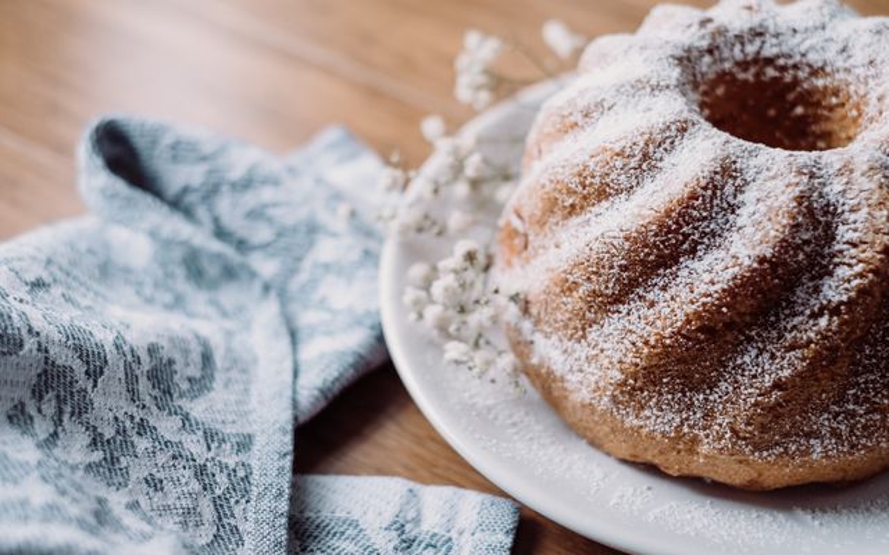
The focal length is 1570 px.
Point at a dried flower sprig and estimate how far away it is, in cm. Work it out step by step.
Position in the image: (466, 192)
Edges: (443, 358), (488, 36)
Apparent size = √((488 - 443)² + (358 - 36)²) = 325 px
True size ≈ 10.9 cm
Depth = focal length × true size / apparent size = 1570 × 10.9 / 325 = 52.7 cm
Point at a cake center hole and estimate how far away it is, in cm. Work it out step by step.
Position in the image: (781, 106)
Edges: (699, 90), (859, 120)
Apparent size = √((859 - 699)² + (120 - 90)²) = 163 px
True size ≈ 5.1 cm
Depth = focal length × true size / apparent size = 1570 × 5.1 / 163 = 49.1 cm
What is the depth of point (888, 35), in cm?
47.5
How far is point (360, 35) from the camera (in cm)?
66.1
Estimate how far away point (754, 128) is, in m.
0.496
